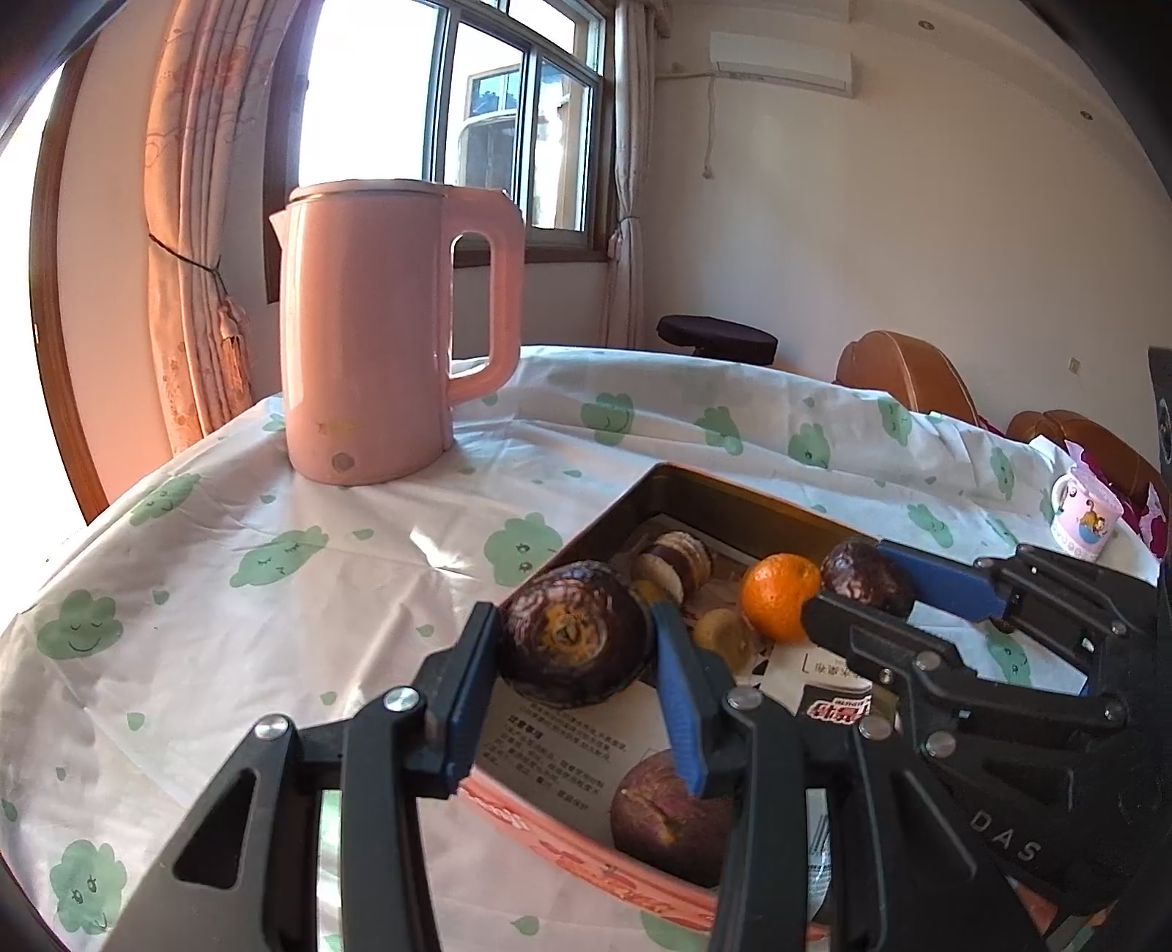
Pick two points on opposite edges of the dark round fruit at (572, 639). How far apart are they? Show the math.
Actual span ~ 3.6 cm
Endpoints: (550, 571), (594, 703)
Apparent span = sqrt((594 - 550)**2 + (703 - 571)**2) = 139 px
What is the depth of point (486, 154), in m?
1.273
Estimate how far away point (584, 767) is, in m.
0.144
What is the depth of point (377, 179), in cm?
20.6
